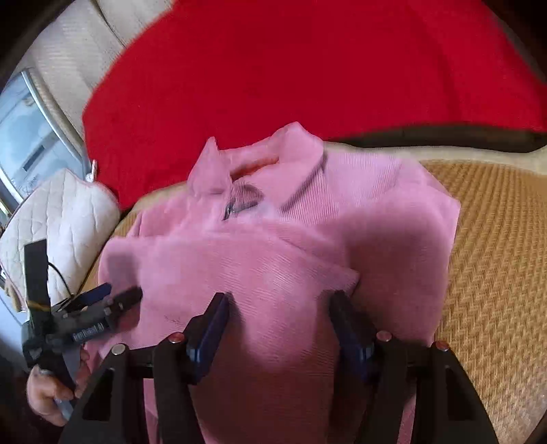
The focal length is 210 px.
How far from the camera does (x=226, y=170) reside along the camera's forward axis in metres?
0.20

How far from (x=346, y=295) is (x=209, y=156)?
0.619ft

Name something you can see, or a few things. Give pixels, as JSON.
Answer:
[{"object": "white quilted cushion", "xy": [65, 218]}, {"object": "woven straw mat", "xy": [492, 246]}]

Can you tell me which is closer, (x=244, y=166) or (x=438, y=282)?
(x=438, y=282)

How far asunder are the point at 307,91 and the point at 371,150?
0.13m

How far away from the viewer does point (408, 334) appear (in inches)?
3.21

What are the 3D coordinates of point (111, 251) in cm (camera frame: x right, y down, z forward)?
(-21.9, 1.6, 21.5)

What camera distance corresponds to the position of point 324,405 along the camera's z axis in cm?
7.9

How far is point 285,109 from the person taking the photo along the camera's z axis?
265mm

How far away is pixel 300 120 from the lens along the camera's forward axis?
0.857 feet

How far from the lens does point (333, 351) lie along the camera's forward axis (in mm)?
93

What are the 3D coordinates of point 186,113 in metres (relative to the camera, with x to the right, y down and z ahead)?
(-0.178, -0.250, 0.329)

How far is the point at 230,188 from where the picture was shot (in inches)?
7.72

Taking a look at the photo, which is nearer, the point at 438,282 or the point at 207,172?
the point at 438,282

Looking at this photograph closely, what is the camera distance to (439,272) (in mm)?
85

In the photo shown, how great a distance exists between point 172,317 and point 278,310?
0.09 metres

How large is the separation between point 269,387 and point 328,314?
51 mm

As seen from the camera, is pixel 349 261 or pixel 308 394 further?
pixel 349 261
